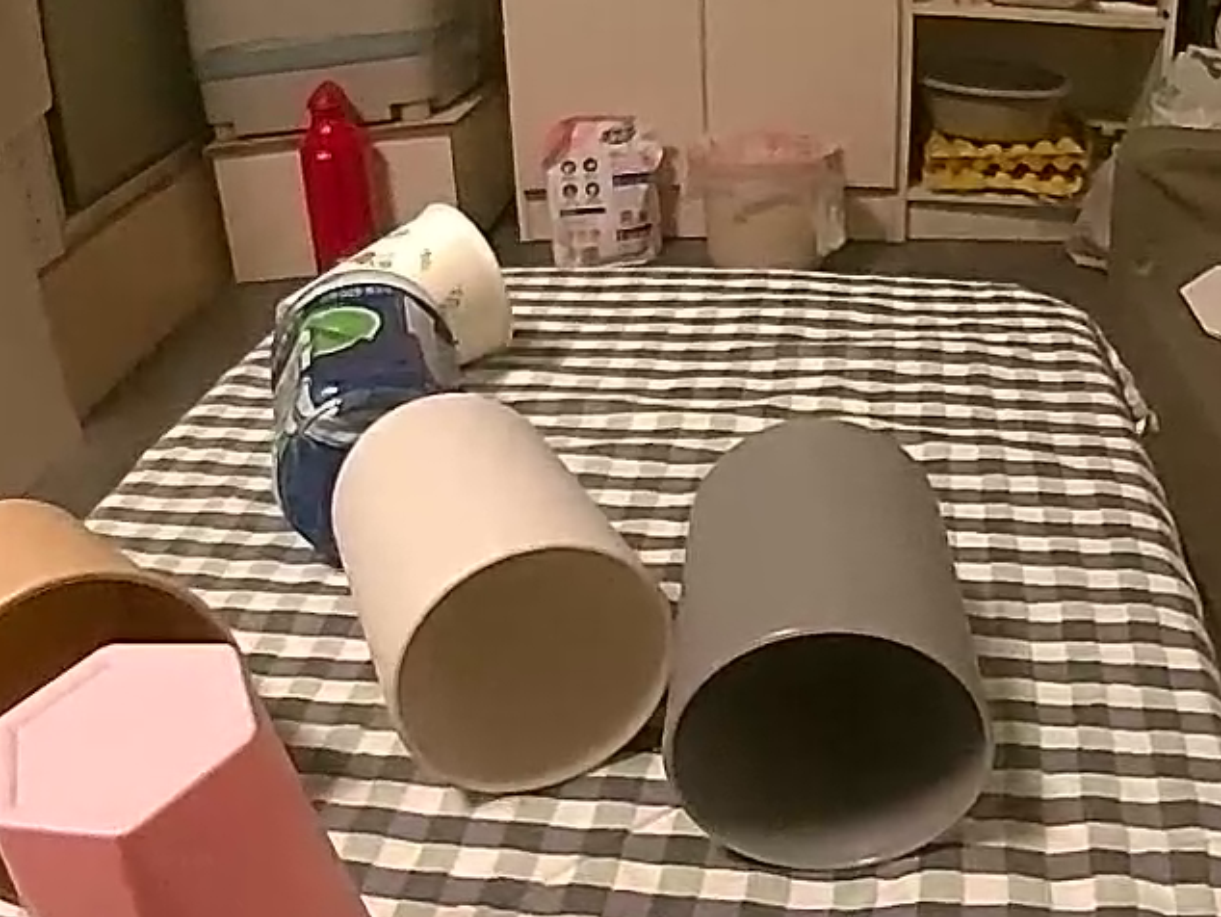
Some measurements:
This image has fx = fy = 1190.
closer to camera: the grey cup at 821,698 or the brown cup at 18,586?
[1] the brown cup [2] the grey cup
[1]
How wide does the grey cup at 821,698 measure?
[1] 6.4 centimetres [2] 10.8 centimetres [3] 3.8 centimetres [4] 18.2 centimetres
[1]
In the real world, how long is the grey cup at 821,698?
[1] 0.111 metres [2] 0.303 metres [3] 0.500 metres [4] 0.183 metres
[1]
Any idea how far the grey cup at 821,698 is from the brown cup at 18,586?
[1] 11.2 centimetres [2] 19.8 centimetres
[2]
